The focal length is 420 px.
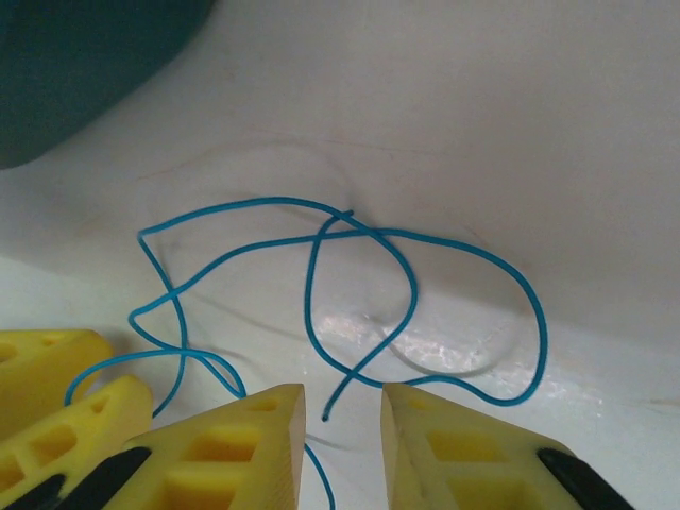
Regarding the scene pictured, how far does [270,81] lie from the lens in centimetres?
11.8

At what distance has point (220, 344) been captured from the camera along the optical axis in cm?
15.4

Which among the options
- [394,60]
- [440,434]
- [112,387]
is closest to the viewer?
[440,434]

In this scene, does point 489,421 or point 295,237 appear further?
point 295,237

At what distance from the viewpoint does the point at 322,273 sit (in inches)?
5.11

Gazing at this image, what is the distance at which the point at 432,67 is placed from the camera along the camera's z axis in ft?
0.34

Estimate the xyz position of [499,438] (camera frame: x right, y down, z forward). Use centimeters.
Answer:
(2.6, 3.0, 6.7)

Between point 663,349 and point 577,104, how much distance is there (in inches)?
2.50

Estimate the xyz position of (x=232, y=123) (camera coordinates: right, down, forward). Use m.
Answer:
(-0.032, -0.040, 0.126)

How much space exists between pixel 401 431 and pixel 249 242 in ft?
0.28

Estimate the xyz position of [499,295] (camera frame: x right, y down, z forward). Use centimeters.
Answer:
(4.4, 1.1, 11.3)

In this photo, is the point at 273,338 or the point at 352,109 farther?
the point at 273,338

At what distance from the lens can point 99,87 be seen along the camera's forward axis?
0.11 metres

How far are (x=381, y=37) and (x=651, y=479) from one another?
0.450 feet

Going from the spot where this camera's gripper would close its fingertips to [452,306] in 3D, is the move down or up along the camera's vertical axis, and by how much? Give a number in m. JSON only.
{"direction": "up", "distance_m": 0.019}

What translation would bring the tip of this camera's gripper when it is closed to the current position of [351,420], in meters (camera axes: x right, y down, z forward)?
(0.003, 0.023, 0.048)

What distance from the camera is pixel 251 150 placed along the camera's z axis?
4.97 inches

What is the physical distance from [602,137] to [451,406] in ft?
0.23

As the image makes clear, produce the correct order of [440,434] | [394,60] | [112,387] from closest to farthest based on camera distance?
[440,434]
[394,60]
[112,387]

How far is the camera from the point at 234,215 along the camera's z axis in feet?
0.44

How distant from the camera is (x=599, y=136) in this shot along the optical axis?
0.09 m

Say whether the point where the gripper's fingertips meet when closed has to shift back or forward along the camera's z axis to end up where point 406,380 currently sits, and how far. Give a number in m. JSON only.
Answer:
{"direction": "forward", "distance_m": 0.036}

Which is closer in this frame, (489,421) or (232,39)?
(489,421)

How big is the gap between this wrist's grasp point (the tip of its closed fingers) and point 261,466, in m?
0.04

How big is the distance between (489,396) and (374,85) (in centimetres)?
9.3

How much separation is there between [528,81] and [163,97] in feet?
0.35

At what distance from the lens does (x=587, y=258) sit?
0.335 ft
